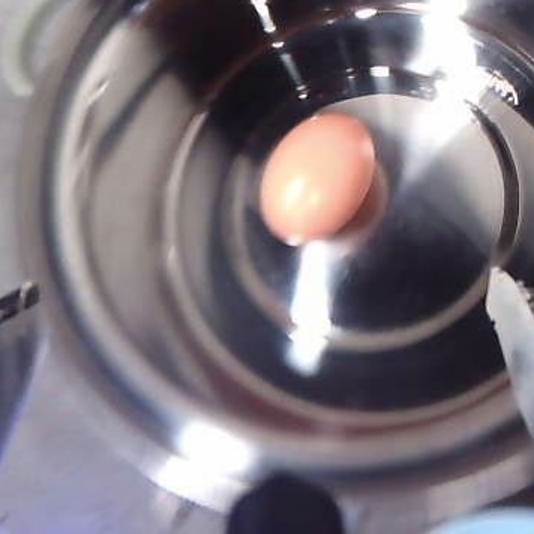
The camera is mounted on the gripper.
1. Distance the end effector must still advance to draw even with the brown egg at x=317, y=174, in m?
0.137 meters
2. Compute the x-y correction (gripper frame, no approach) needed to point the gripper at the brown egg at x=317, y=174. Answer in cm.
1.8 centimeters to the right; 2.7 centimeters down
